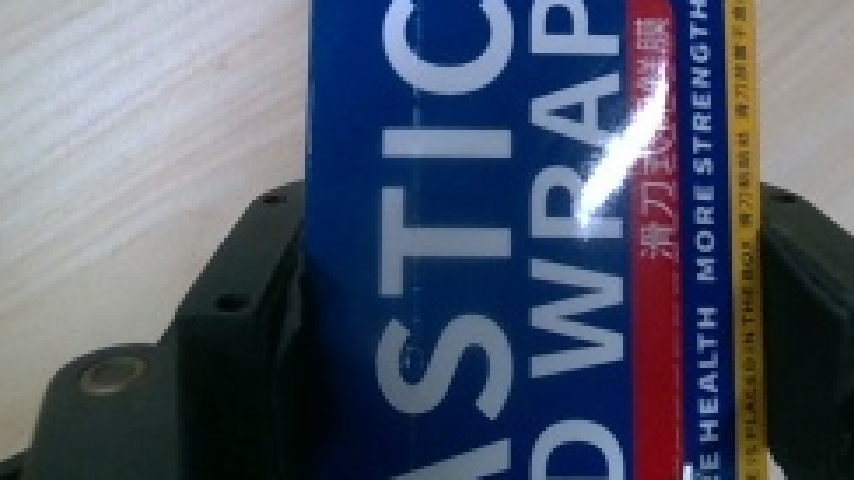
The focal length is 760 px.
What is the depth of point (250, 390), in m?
0.072
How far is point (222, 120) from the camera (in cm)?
20.2
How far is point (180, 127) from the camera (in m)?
0.200
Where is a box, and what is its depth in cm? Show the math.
Location: (533, 471)
Endpoints: (309, 185), (754, 185)
Apparent size = 754 - 309 = 445 px
Real size ~ 5.1 cm
Distance from the camera = focal length * real size / apparent size = 760 * 5.1 / 445 = 8.7 cm
